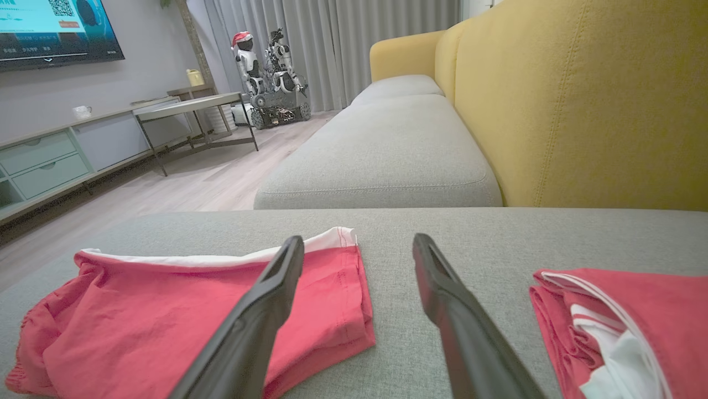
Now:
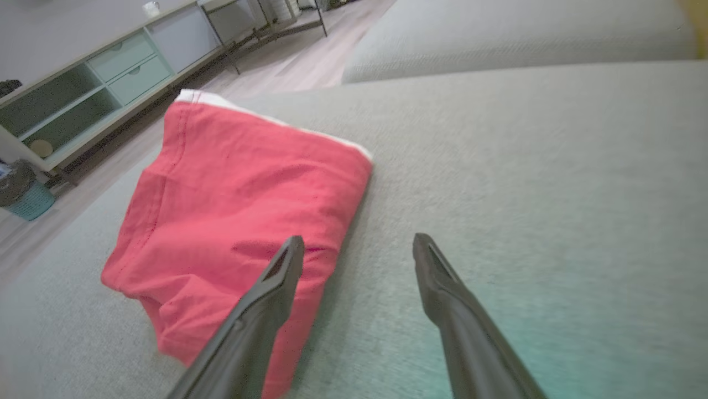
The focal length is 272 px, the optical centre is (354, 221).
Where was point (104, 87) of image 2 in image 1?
[6, 180]
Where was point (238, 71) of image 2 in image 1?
[165, 173]
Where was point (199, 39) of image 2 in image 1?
[128, 142]
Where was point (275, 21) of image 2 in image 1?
[211, 132]
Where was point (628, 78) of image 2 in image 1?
[423, 225]
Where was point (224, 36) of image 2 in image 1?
[156, 142]
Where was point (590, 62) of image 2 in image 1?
[429, 201]
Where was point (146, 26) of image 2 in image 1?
[72, 127]
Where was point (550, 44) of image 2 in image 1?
[402, 188]
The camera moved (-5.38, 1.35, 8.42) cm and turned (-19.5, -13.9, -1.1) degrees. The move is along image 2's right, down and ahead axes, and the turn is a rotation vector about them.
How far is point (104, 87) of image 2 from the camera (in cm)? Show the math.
Match in image 1: (6, 180)
Lens distortion: too large to triangulate
Depth ≈ 158.8 cm
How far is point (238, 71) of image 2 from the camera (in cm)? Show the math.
Match in image 1: (165, 173)
Lens distortion: small
With the camera's turn undone = (165, 173) rotated by (19.5, 13.9, 1.1) degrees = (236, 78)
Shift in y = 78 - 71 = 7 px, too small to triangulate
Depth ≈ 203.2 cm
